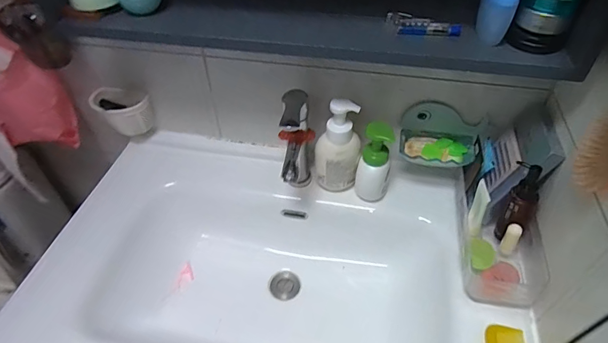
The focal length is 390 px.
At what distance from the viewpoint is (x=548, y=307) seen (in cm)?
56.3

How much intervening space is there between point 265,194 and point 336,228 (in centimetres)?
16.9

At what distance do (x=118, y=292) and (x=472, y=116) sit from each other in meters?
0.728

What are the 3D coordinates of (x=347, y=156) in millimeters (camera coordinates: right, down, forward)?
(80, -27, 717)

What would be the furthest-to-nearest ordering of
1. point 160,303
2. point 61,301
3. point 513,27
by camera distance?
1. point 160,303
2. point 61,301
3. point 513,27

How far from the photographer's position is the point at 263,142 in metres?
0.875

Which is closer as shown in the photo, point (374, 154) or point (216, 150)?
point (374, 154)

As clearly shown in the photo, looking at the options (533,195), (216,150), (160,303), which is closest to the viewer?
(533,195)

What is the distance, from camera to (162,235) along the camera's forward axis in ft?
2.587

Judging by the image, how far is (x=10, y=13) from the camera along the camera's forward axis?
633 mm

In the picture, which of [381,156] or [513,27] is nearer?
[513,27]

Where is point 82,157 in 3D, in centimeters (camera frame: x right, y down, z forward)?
(-63.8, -3.9, 112.8)

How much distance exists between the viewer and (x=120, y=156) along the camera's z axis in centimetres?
87.6

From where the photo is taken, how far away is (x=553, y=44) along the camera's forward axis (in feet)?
1.672

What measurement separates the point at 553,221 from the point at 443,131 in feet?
0.791

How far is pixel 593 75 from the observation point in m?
0.530

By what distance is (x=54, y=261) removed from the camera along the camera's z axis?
2.279 ft

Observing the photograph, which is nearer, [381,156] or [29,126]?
[381,156]

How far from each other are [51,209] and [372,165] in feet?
3.087

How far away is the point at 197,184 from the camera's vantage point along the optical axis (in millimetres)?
822

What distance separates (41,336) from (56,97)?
0.471 meters

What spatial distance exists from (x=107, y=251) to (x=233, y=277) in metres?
0.251

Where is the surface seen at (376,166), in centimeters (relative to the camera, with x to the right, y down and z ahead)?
(13.5, -0.8, 72.7)
